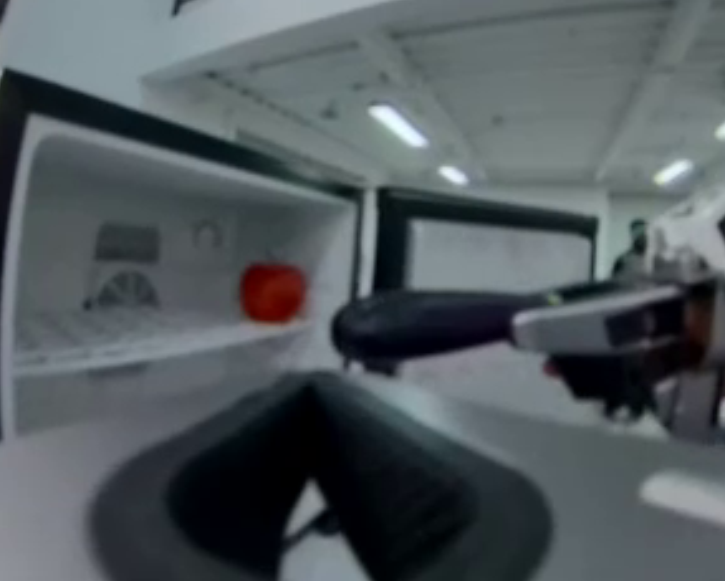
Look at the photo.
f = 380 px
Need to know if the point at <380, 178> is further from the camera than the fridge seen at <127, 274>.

Yes

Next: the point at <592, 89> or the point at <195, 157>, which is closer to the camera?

point at <195, 157>

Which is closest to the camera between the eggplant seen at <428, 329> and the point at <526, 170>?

eggplant seen at <428, 329>

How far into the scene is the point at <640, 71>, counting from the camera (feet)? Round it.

8

